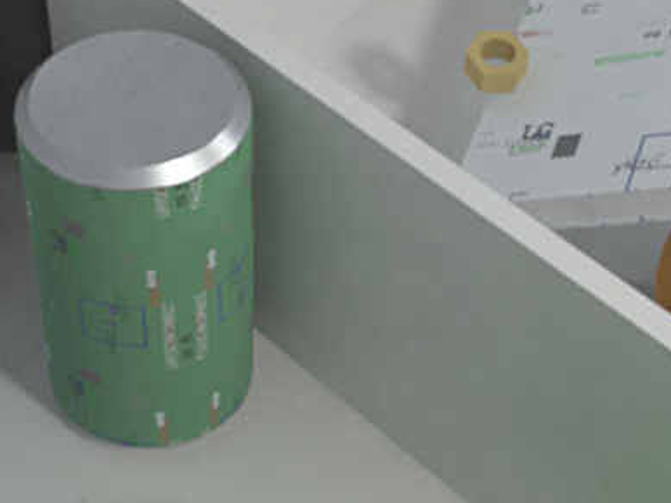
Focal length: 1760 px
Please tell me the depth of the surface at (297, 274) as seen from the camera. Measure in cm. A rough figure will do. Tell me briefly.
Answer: About 55 cm from the camera.
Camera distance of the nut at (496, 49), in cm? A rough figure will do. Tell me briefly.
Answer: I'd say 61 cm.
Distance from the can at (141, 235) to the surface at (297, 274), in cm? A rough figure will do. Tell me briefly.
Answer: Roughly 8 cm in a straight line.
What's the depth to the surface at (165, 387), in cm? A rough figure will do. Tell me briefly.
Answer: I'd estimate 53 cm.
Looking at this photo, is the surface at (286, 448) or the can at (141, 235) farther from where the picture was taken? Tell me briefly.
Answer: It's the surface at (286, 448).
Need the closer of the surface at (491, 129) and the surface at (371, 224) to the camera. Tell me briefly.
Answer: The surface at (371, 224) is the nearer one.
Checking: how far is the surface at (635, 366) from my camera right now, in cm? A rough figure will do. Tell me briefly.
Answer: The camera is 45 cm from the surface at (635, 366).
